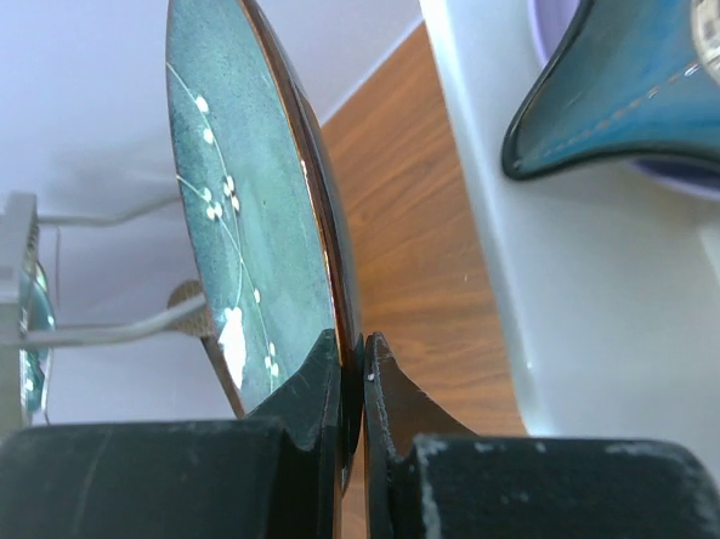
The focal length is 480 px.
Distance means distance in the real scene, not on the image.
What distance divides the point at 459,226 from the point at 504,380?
140 millimetres

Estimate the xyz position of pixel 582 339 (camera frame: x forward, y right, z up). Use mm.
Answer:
(178, 83, -26)

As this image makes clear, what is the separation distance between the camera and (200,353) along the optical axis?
0.945 m

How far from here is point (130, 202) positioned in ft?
2.885

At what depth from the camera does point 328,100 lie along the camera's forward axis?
612mm

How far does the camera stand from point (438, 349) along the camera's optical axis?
45.2cm

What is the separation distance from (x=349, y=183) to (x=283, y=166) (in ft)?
1.452

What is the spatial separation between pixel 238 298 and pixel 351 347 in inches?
5.01

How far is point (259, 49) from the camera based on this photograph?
0.370 ft

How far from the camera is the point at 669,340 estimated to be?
203mm

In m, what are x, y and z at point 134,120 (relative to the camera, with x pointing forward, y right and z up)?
(0.626, -0.297, 0.195)

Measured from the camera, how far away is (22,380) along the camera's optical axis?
451 millimetres

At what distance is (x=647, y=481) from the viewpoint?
3.1 centimetres

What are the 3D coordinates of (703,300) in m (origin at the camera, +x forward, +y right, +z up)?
(0.229, 0.166, -0.015)

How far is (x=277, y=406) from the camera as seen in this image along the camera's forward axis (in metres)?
0.086

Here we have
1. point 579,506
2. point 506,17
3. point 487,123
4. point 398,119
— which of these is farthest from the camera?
point 398,119

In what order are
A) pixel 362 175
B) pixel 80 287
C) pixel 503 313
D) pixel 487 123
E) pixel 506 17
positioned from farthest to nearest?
pixel 80 287 > pixel 362 175 > pixel 506 17 > pixel 487 123 > pixel 503 313

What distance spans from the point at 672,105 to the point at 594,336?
0.278ft

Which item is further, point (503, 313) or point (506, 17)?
point (506, 17)

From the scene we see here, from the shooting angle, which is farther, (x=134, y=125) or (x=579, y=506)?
(x=134, y=125)

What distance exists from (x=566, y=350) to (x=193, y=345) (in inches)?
34.54

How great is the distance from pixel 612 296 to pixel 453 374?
255 mm

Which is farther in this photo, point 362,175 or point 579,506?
point 362,175
